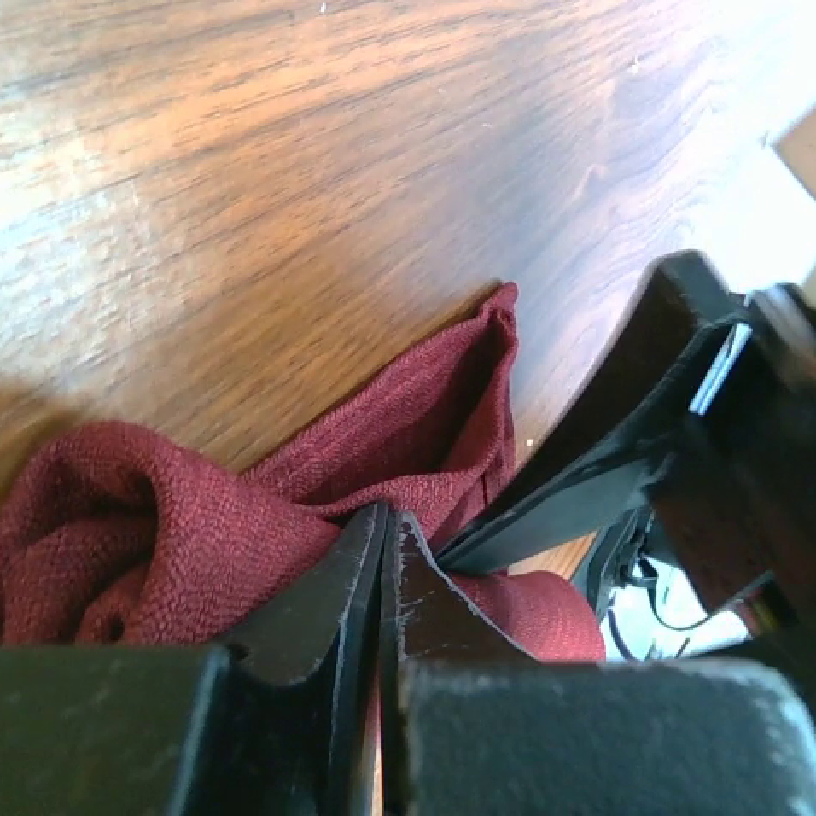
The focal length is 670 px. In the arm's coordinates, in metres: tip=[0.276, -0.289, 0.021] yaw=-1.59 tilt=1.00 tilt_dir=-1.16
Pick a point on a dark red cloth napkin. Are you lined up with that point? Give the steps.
Dark red cloth napkin: at (125, 538)
Spot straight below the gripper: (385, 521)
Offset right in the image ≈ -0.055 m
Offset up in the image ≈ 0.028 m (measured parallel to the ground, though from here the point appears below the landing spot)
Image right, in the arm's axes = (cos(yaw), sin(yaw)) = (cos(-1.59), sin(-1.59)) = (-0.019, -1.000)
Image up, in the arm's axes = (-sin(yaw), cos(yaw)) = (1.000, -0.019)
Move = offset right * image right + offset up * image up = -0.055 * (-0.019, -1.000) + 0.028 * (1.000, -0.019) = (0.029, 0.054) m
Target = tip + move = (0.276, -0.289) + (0.029, 0.054) = (0.305, -0.235) m
Length of the move = sqrt(0.029^2 + 0.054^2) = 0.061 m
Lined up (within 0.02 m)? 0.061 >= 0.02, so no
